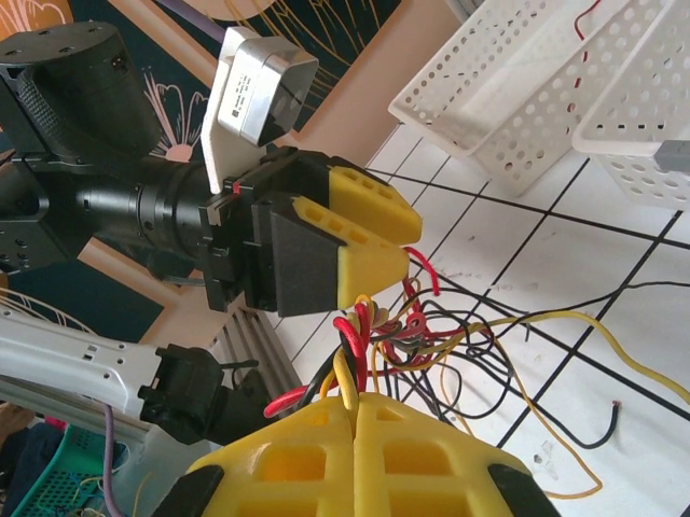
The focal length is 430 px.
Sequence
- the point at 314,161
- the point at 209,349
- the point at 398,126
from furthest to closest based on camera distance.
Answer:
the point at 209,349
the point at 398,126
the point at 314,161

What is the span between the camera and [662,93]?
0.317 m

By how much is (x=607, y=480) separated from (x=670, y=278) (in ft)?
0.448

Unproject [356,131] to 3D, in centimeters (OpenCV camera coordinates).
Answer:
(2.2, -24.6, 80.0)

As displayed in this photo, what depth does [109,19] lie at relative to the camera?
2.010 feet

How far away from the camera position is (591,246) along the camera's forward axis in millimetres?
335

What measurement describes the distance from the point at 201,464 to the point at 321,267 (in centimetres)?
13.4

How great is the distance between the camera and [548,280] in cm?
34.6

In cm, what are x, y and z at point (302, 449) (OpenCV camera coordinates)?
(-0.7, 3.1, 7.1)

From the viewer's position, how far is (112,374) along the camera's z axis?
41.9 centimetres

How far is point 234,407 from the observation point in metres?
0.486

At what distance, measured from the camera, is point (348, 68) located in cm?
76.4

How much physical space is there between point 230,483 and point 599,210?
37.3 cm

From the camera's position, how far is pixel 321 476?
0.070 metres

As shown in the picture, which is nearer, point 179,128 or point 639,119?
point 639,119

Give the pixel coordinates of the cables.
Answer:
[371,329]

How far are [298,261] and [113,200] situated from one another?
0.118 m

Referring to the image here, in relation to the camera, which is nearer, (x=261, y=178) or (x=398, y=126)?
(x=261, y=178)
